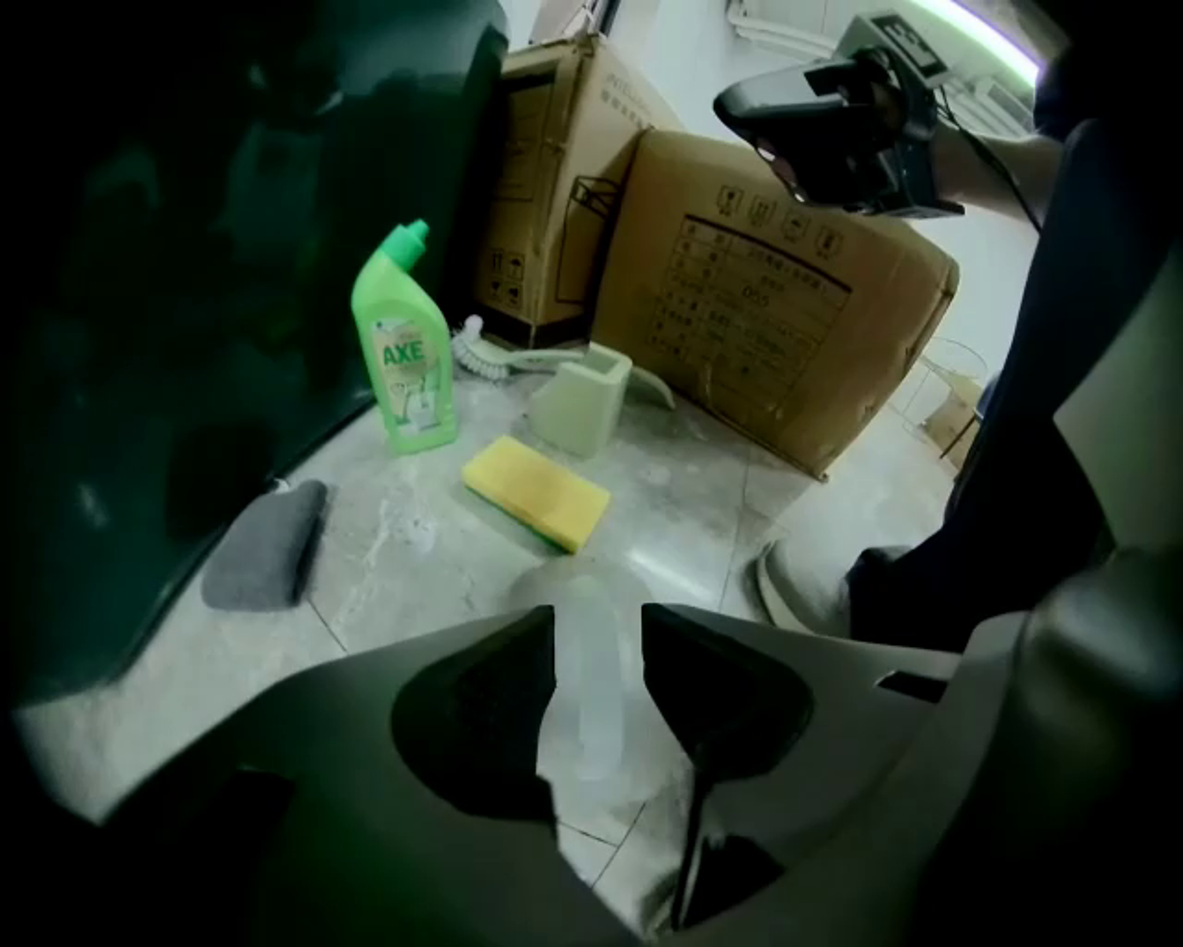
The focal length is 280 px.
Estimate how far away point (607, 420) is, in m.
0.34
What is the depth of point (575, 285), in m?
0.49
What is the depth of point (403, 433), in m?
0.28
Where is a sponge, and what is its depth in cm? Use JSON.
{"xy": [511, 474], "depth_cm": 28.5}
